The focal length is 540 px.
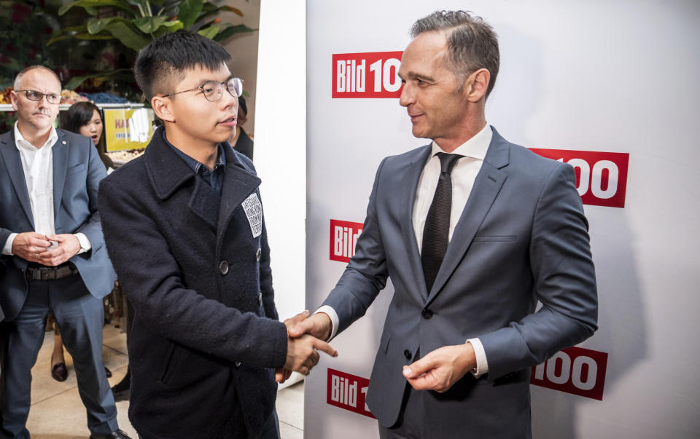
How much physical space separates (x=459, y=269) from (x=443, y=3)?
1.13 meters

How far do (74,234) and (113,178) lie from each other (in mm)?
1504

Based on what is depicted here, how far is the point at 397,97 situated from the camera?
2.18 m

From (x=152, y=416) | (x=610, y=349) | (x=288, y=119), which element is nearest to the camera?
(x=152, y=416)

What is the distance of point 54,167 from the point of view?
8.91 feet

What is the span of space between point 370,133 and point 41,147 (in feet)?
5.72

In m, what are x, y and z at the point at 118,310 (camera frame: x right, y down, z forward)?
(-2.02, 0.79, 4.69)

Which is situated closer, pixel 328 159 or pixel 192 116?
pixel 192 116

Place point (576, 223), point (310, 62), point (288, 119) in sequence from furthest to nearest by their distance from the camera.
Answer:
point (288, 119) → point (310, 62) → point (576, 223)

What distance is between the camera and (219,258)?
1.51 metres

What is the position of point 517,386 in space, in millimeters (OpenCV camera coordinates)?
(448, 447, 1442)

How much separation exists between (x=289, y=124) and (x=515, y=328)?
1.92 metres

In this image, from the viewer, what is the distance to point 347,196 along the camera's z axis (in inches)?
92.4

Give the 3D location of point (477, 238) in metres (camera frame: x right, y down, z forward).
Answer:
(0.33, 0.05, 1.38)

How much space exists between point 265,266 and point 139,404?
59 centimetres

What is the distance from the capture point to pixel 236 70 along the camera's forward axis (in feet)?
19.7

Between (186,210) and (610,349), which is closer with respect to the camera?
(186,210)

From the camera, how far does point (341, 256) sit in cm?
240

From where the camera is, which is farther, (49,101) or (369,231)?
(49,101)

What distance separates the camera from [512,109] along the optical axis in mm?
1969

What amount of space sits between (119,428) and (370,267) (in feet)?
6.94

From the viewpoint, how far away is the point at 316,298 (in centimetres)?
251

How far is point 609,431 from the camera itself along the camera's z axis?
1959 mm
